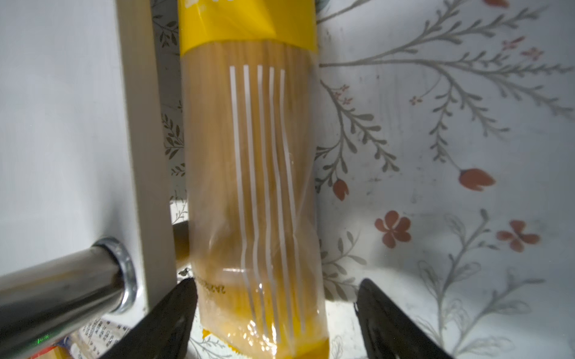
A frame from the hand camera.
Relative to the camera, the surface at (205,309) sits at a depth of 4 inches.
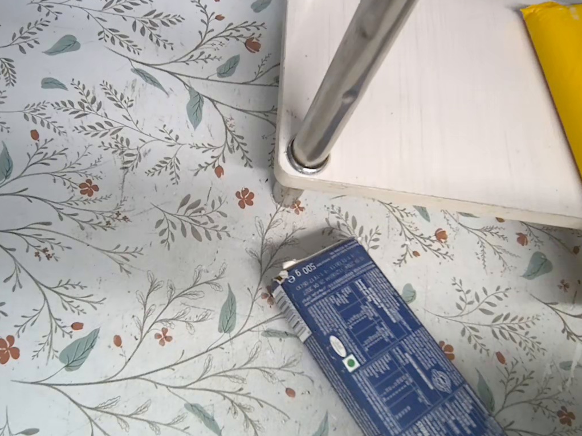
Relative to the camera, the surface at (125,203) sits at a depth of 12 inches.
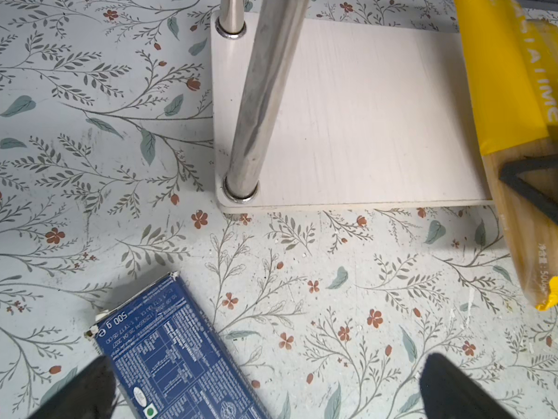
Relative to the camera, the surface at (333,105) sits at a depth of 12 inches.
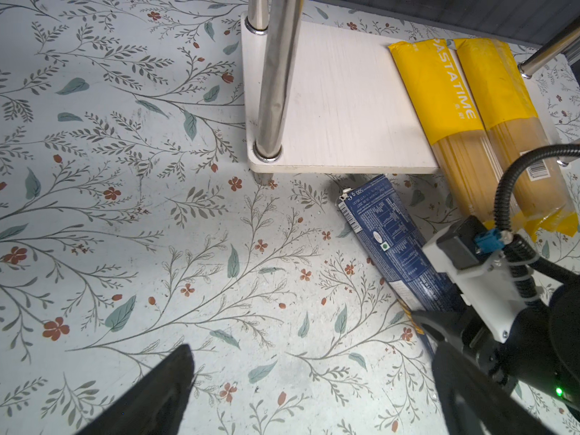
Relative to the camera, the surface at (528,195) sits at a depth of 11 inches.
